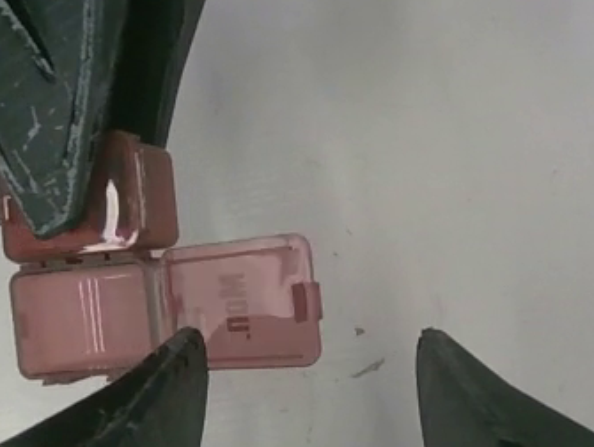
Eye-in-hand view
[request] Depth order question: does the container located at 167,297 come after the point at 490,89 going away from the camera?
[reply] no
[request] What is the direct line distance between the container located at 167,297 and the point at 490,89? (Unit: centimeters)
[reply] 22.1 cm
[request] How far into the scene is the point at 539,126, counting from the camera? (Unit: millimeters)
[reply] 324 mm
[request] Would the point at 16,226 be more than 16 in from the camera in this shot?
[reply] no
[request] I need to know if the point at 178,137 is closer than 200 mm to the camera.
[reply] no
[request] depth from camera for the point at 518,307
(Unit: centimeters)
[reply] 29.9 cm
